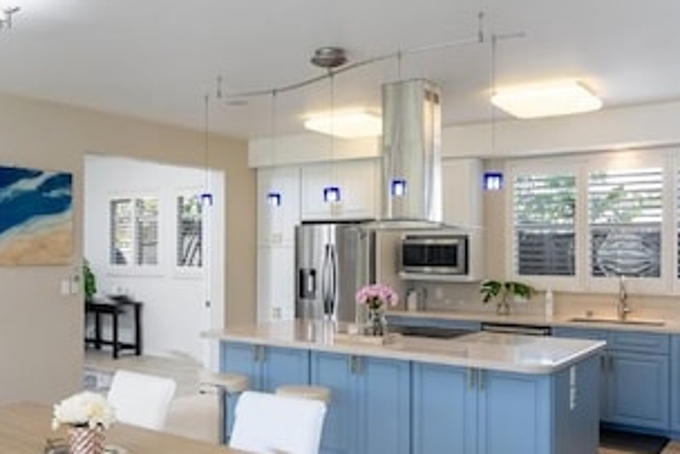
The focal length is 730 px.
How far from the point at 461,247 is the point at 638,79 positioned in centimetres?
210

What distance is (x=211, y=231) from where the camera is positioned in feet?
24.4

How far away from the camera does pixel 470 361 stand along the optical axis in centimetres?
392

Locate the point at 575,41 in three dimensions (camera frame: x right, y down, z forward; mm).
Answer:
(1268, -983, 4277)

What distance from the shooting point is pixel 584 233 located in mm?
6511

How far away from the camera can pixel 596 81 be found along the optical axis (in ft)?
17.0

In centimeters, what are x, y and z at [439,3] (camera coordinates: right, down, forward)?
(45, -102, 363)

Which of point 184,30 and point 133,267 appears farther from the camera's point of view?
point 133,267

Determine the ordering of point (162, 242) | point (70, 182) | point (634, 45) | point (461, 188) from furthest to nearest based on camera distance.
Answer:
1. point (162, 242)
2. point (461, 188)
3. point (70, 182)
4. point (634, 45)

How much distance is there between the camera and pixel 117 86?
5190 millimetres

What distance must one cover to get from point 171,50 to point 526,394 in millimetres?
2769

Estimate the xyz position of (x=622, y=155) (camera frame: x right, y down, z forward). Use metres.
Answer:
(2.31, -0.55, 6.37)

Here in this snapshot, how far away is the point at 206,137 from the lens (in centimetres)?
717

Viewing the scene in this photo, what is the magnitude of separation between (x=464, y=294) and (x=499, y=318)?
726 millimetres

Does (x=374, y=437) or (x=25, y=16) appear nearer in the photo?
(x=25, y=16)

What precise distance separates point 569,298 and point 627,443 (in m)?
1.50

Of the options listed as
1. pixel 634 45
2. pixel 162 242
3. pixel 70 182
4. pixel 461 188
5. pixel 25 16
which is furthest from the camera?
pixel 162 242

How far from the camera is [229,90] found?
17.5ft

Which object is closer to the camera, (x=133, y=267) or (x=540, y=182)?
(x=540, y=182)

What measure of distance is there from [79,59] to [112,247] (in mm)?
5878

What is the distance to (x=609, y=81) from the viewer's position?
520 cm

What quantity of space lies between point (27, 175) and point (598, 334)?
450cm

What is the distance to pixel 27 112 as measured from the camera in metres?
5.48
